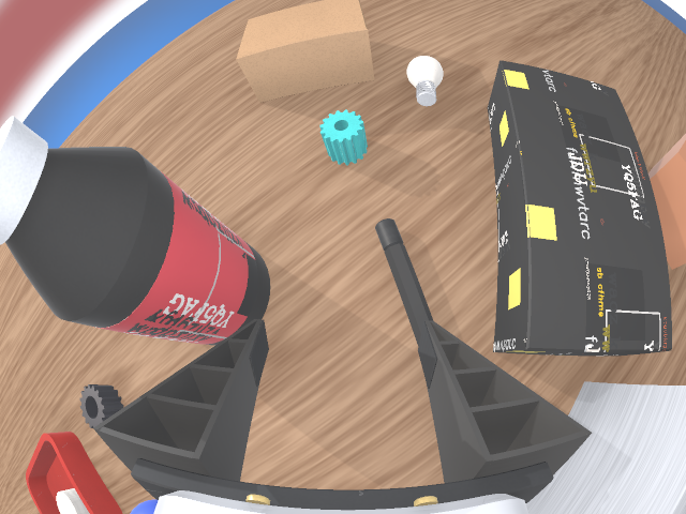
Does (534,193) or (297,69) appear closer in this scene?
(534,193)

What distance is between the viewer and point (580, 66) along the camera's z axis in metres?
0.168

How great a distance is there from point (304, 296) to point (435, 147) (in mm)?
108

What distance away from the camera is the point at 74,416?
0.149 m

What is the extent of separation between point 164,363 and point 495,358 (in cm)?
17.3

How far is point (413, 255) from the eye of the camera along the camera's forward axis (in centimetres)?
14.7

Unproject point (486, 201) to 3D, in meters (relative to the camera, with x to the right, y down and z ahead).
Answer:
(0.074, -0.029, 0.148)

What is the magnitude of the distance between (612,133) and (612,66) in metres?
0.160

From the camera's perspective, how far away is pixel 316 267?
0.153 metres

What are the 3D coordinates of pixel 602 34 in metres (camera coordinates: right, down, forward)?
(0.262, -0.225, 0.179)

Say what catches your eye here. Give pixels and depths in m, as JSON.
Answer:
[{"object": "tray", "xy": [75, 470], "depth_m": 0.118}, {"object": "box", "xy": [573, 222], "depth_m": 0.098}, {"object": "gear", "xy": [346, 140], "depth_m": 0.151}, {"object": "bulb", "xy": [424, 78], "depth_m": 0.159}, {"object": "bottle", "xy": [123, 243], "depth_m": 0.065}]

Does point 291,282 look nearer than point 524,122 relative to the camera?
No

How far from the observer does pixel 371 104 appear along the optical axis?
0.592 ft

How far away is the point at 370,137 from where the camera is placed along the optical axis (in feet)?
0.565

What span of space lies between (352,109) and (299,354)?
147 millimetres

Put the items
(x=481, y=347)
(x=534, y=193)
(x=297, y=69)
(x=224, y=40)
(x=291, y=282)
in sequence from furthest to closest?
(x=224, y=40) → (x=297, y=69) → (x=291, y=282) → (x=481, y=347) → (x=534, y=193)

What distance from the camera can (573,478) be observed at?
0.076 metres

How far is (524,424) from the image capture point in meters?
0.070
